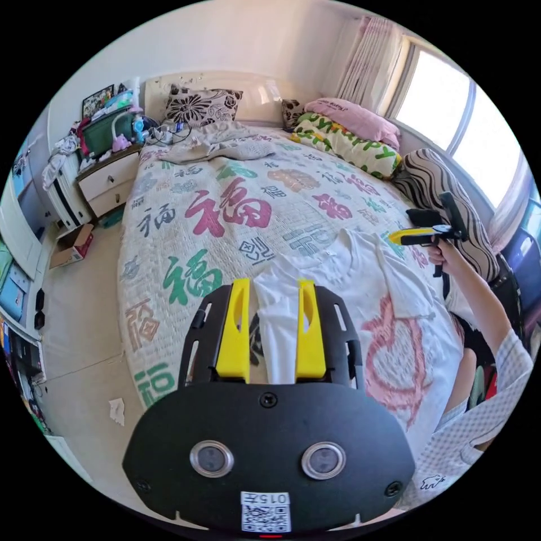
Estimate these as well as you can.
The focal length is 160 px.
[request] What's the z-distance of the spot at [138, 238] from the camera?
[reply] The depth is 28.8 centimetres.
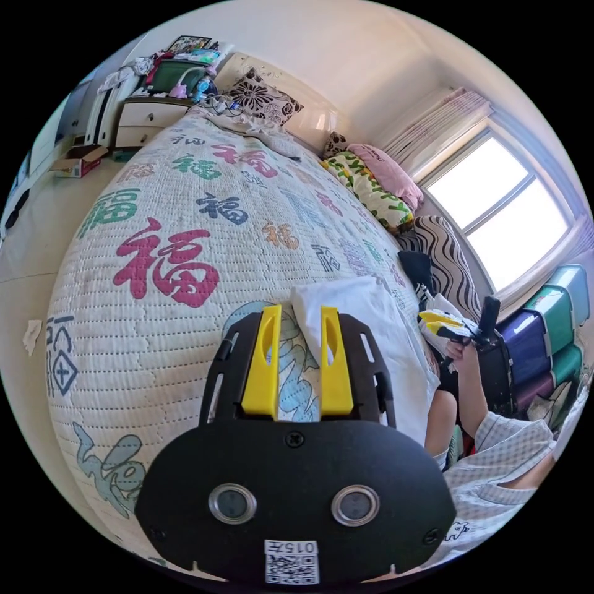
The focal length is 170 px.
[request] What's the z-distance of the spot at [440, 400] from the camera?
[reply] The depth is 40.5 centimetres.
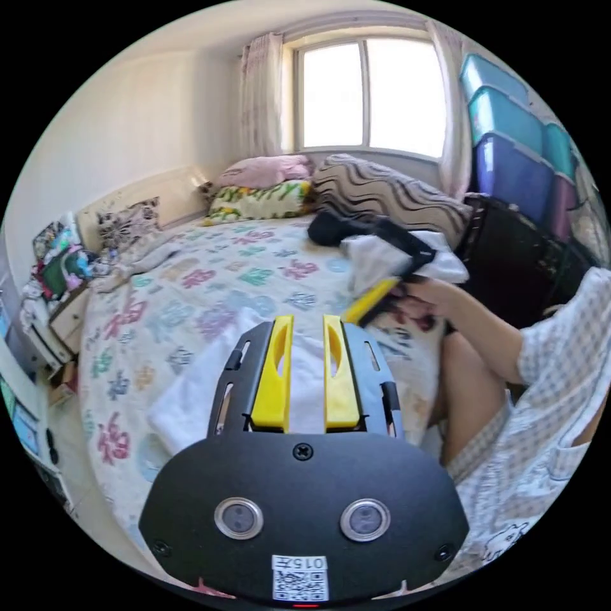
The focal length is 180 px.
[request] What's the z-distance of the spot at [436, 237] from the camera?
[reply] The depth is 41.9 centimetres.
